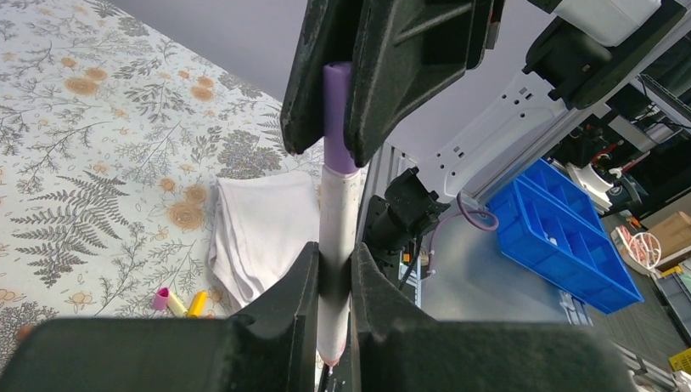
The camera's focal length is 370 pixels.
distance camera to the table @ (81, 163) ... 17.7 in.
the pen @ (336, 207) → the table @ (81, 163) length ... 18.5 in.
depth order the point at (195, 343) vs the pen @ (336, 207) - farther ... The pen @ (336, 207).
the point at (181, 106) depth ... 23.9 in.
